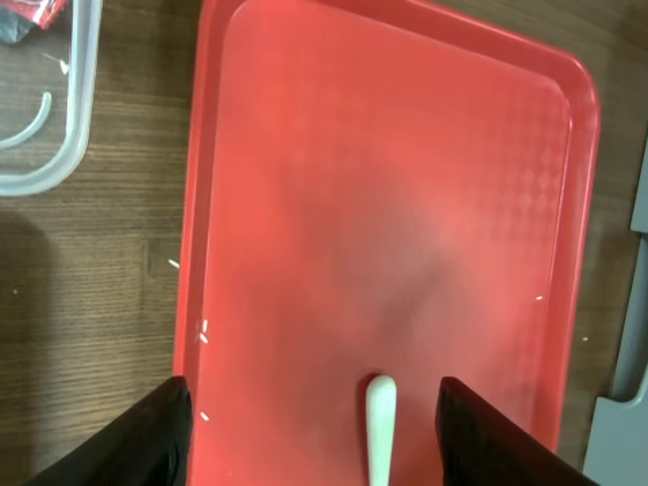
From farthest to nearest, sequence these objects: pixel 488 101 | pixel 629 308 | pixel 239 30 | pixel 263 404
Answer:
1. pixel 629 308
2. pixel 488 101
3. pixel 263 404
4. pixel 239 30

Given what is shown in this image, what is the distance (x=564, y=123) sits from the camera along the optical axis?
0.34 meters

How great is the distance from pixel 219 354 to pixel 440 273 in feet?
0.51

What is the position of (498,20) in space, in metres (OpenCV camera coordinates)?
(0.122, -0.155, 0.305)

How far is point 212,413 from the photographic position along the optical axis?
241mm

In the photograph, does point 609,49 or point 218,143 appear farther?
point 609,49

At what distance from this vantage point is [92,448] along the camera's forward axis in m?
0.06

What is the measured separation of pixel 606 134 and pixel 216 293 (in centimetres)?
34.4

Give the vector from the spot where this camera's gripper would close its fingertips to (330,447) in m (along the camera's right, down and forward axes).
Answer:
(0.006, 0.095, 0.180)

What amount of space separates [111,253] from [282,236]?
89mm

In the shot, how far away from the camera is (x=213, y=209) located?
0.756 ft

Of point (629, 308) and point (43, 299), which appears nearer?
point (43, 299)

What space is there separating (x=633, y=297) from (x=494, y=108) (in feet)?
0.77

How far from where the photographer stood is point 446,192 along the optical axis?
296 mm

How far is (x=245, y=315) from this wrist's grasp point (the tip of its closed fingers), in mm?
154

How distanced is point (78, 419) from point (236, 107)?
178 millimetres

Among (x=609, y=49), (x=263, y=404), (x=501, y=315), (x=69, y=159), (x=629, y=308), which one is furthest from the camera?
(x=629, y=308)

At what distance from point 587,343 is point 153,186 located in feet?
1.23

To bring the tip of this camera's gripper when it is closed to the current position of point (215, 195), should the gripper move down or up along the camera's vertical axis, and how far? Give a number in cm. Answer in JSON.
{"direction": "up", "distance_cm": 5.9}

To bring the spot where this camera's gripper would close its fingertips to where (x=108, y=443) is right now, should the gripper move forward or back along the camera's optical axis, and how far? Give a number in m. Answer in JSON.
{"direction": "back", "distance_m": 0.031}

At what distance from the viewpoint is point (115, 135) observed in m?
0.21

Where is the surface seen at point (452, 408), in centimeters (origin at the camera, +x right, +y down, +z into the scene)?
(2.5, 3.2, 8.5)

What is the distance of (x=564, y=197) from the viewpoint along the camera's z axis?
0.34 metres

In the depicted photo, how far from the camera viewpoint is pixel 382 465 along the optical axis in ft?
0.94

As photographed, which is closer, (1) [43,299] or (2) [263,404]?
(1) [43,299]

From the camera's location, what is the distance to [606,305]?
0.39 meters

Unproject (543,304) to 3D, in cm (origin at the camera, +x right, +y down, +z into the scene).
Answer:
(17.4, 4.9, 34.9)
